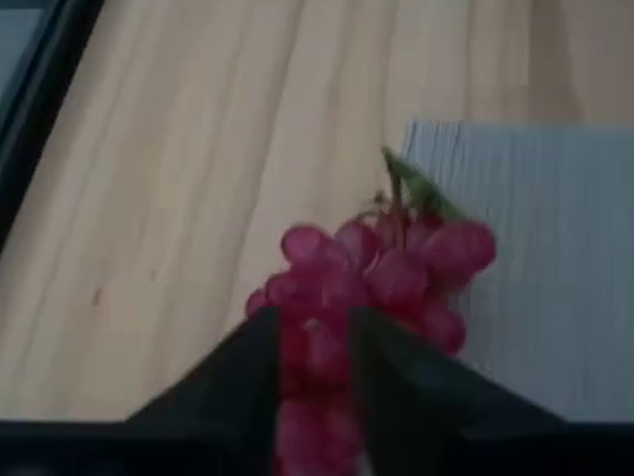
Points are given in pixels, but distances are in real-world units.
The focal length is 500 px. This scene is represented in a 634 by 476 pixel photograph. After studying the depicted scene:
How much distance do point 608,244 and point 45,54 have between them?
30.6 cm

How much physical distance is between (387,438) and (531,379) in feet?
0.409

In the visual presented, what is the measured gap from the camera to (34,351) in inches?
8.82

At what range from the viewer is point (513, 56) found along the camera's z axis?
24.3 centimetres

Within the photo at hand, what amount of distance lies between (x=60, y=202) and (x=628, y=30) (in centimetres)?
28.9

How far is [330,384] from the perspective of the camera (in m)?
0.152

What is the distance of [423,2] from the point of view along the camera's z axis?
0.265 meters

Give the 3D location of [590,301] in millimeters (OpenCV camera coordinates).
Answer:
(102, 24, 194)

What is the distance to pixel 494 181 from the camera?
220 millimetres

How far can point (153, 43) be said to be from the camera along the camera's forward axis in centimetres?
28.9

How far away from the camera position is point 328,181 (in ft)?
0.763

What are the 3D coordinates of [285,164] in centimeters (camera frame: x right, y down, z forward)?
(-1.6, -3.5, 23.9)

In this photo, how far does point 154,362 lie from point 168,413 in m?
0.165

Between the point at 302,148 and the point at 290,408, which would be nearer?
the point at 290,408

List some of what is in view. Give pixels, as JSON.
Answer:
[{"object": "green stem", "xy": [419, 193]}]

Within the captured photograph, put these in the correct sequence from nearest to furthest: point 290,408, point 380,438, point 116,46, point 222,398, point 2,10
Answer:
point 222,398, point 380,438, point 290,408, point 116,46, point 2,10

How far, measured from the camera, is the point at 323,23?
27.1cm
